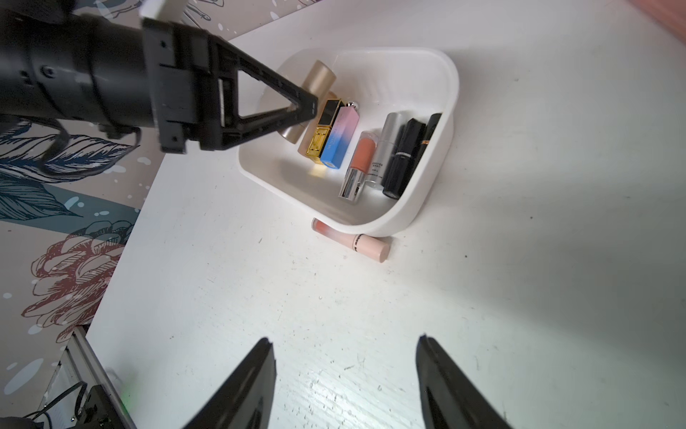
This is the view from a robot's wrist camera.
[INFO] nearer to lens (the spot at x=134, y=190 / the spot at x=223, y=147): the spot at x=223, y=147
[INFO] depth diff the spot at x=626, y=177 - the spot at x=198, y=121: 2.6 cm
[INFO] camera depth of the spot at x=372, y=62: 25.3 cm
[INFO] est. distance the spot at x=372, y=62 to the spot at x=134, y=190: 64.6 cm
